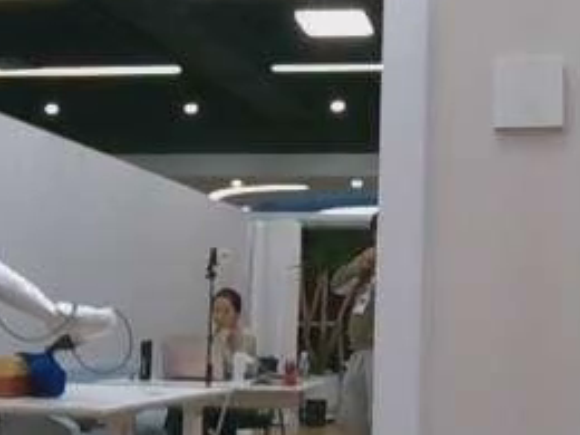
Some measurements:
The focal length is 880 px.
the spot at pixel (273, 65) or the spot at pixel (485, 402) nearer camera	spot at pixel (485, 402)
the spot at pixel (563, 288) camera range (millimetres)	1032
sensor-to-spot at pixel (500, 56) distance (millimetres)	1085
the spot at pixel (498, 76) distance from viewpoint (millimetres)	1075
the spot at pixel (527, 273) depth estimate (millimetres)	1047
